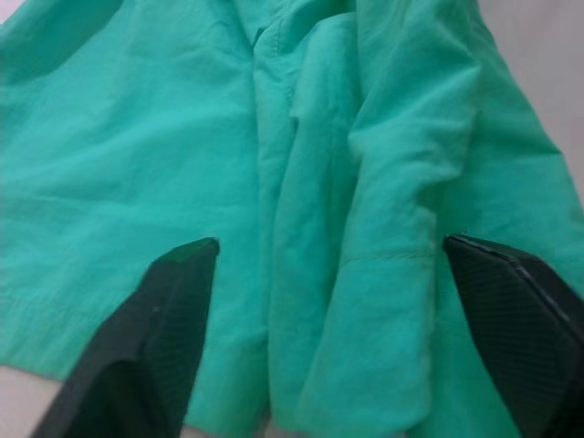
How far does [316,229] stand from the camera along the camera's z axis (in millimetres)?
110

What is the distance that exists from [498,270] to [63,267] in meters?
0.17

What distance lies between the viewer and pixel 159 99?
18.1 centimetres

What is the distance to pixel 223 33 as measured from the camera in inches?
7.47

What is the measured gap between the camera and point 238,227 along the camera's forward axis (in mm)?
143

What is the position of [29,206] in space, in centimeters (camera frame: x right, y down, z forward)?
(-13.0, -0.5, 17.6)

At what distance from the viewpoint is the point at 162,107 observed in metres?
0.18

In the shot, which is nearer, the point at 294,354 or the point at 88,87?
the point at 294,354

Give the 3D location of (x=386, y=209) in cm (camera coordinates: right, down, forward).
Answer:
(2.4, -0.2, 9.2)

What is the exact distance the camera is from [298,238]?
0.11m

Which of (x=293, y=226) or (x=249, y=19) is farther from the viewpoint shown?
(x=249, y=19)

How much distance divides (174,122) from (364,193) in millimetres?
110

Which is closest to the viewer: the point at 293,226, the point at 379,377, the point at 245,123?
the point at 379,377

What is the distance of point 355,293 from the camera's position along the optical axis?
0.289 ft

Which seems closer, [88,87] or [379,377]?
[379,377]

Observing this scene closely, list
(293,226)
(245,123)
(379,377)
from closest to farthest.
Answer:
(379,377), (293,226), (245,123)

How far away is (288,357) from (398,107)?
80mm

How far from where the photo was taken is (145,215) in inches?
6.49

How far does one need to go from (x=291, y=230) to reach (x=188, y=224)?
5.3 centimetres

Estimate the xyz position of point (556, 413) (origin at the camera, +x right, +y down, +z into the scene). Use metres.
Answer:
(0.047, 0.035, 0.062)

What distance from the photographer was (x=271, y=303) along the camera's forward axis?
0.11 meters

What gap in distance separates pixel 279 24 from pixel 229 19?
0.05 m
